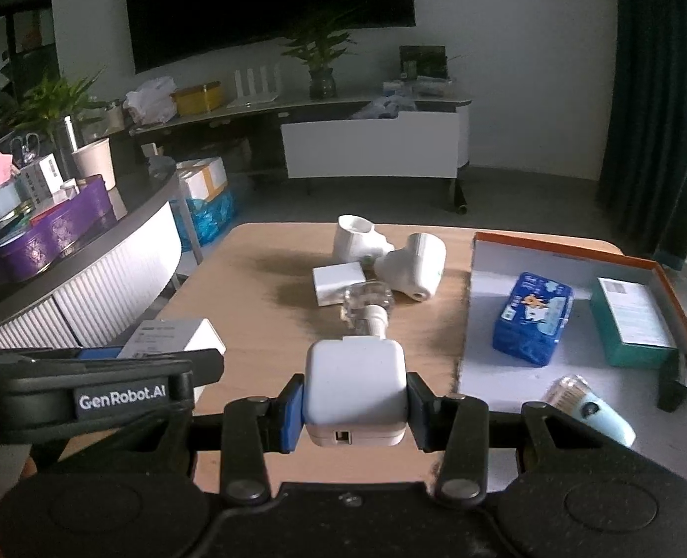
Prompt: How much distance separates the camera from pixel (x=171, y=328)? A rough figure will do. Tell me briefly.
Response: Pixel (x=171, y=328) appears at a camera distance of 19 centimeters.

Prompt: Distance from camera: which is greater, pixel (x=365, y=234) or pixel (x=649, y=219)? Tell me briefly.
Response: Of pixel (x=365, y=234) and pixel (x=649, y=219), the more remote from the camera is pixel (x=649, y=219).

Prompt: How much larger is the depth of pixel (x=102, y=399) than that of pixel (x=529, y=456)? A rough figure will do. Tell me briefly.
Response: From the camera, pixel (x=102, y=399) is more distant than pixel (x=529, y=456) by 3 centimeters.

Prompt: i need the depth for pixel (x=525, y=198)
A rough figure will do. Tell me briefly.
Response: The camera is separated from pixel (x=525, y=198) by 141 centimeters.

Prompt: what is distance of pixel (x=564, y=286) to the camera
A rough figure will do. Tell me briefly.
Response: Pixel (x=564, y=286) has a depth from the camera of 31 centimeters.

